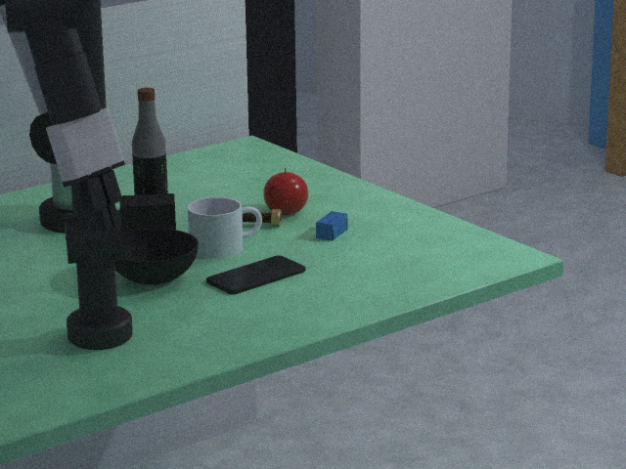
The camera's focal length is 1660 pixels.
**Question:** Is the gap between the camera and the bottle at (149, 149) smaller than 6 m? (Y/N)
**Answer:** Y

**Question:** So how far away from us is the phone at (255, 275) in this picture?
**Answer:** 2.69 m

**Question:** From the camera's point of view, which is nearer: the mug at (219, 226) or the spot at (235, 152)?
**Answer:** The mug at (219, 226)

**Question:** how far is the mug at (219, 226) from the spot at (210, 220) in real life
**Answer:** 0.02 m

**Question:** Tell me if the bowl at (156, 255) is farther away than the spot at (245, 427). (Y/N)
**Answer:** N

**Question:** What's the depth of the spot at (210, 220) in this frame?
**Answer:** 2.75 m

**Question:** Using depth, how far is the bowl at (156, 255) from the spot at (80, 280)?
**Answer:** 0.33 m

